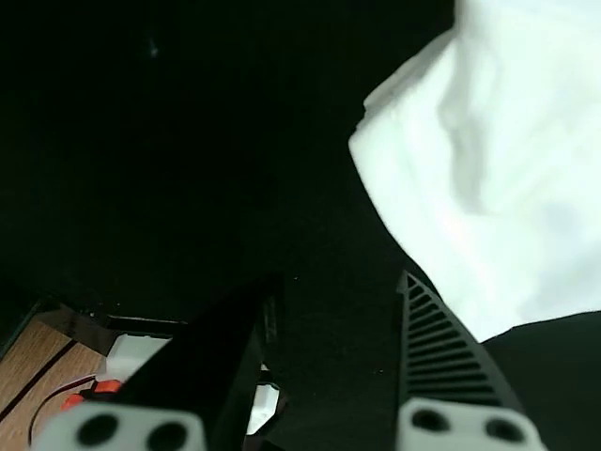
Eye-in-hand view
- farther item, the point at (492,91) vs the point at (214,209): the point at (214,209)
- the point at (526,50) vs the point at (96,349) farther: the point at (96,349)
- depth separation the point at (496,138) to the point at (325,222): 1.5 in
